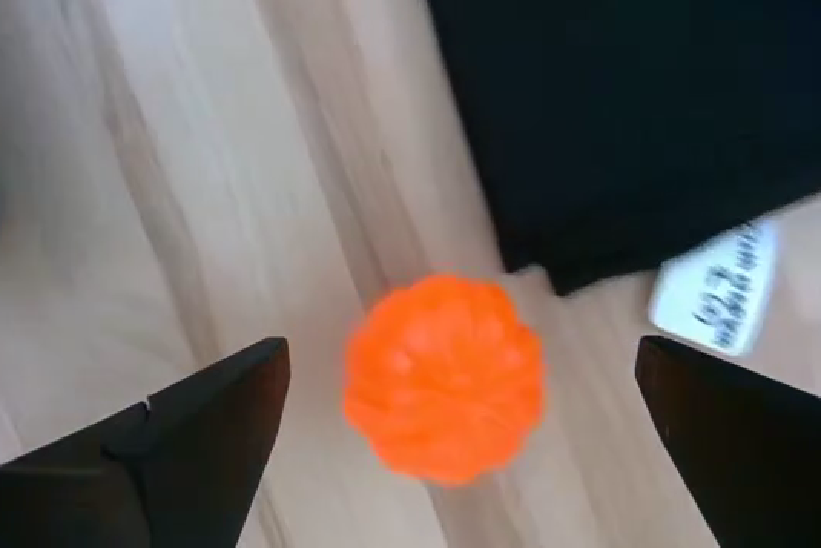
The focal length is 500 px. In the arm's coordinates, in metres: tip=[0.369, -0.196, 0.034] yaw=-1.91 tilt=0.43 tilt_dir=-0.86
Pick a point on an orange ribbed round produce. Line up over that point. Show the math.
Orange ribbed round produce: pixel (444, 395)
Going straight down, the gripper lands at: (467, 362)
Gap right in the picture ≈ -0.006 m
Gap up in the picture ≈ -0.007 m
Picture right, in the arm's axes = (cos(yaw), sin(yaw)) = (cos(-1.91), sin(-1.91)) = (-0.333, -0.943)
Picture up, in the arm's axes = (-sin(yaw), cos(yaw)) = (0.943, -0.333)
Move = gap right × picture right + gap up × picture up = -0.006 × (-0.333, -0.943) + (-0.007) × (0.943, -0.333) = (-0.005, 0.008) m
Target = tip + move = (0.369, -0.196) + (-0.005, 0.008) = (0.364, -0.188) m
Length of the move = √((-0.005)² + 0.008²) = 0.009 m
Already lined up (within 0.02 m)? 0.009 < 0.02, so yes
